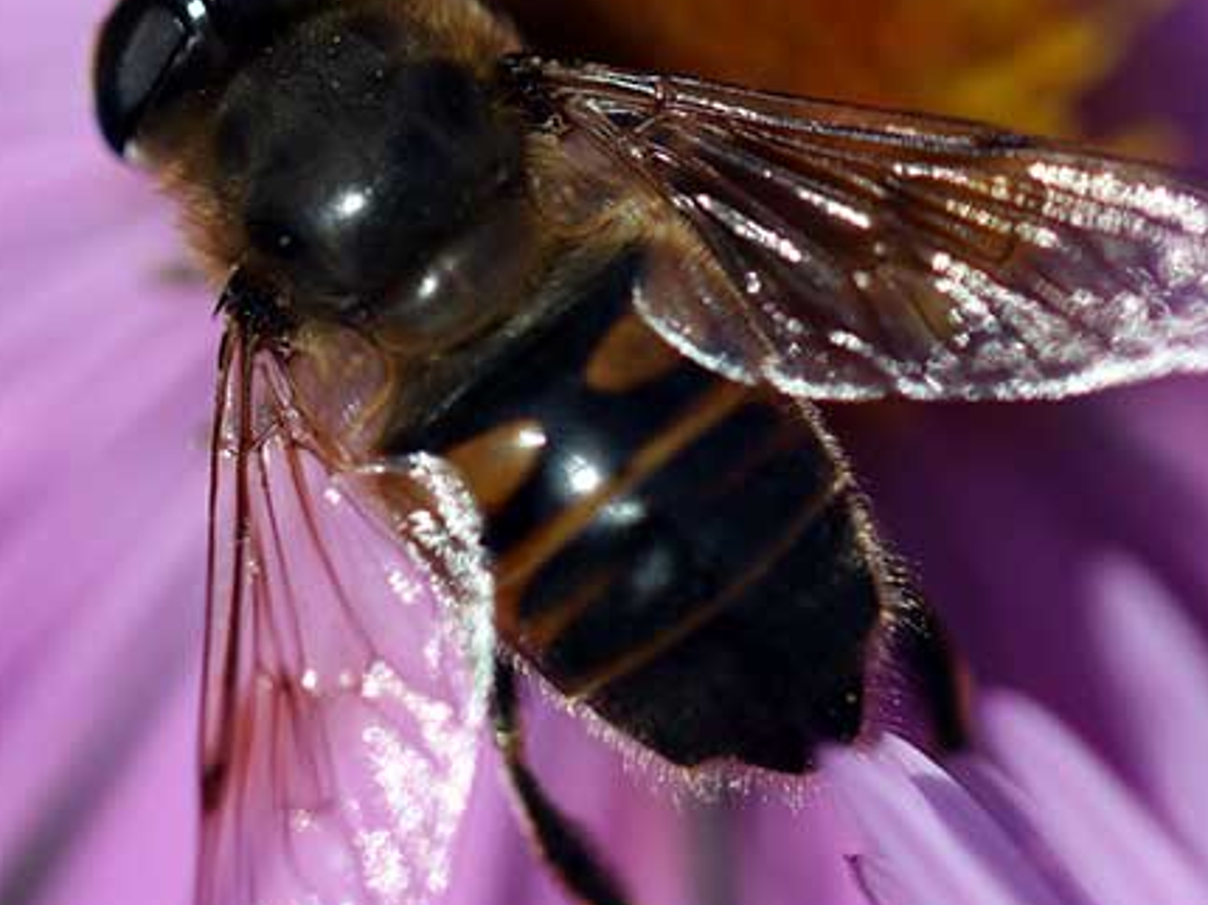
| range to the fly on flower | 76 millimeters. |
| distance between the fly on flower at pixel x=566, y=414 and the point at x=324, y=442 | 4 millimeters. |
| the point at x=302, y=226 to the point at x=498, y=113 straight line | 4 millimeters. |
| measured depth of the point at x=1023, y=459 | 92 millimeters. |
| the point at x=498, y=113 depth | 81 millimeters. |
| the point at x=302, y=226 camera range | 79 millimeters. |
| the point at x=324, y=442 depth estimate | 79 millimeters. |
